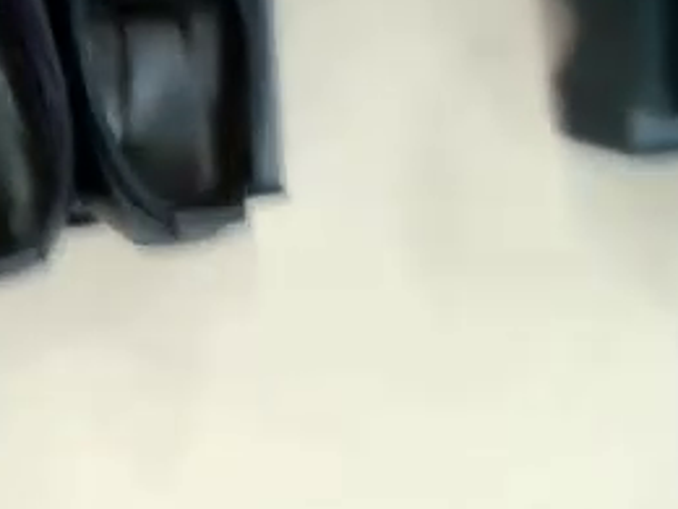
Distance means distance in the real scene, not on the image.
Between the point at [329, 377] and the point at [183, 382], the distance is 79 mm.
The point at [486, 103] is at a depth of 532 mm.
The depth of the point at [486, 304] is 534 mm.
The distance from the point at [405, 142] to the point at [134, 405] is 201 mm.
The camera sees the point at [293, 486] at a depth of 488 mm.
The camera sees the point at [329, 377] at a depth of 495 mm.
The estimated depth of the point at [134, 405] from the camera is 452 mm.
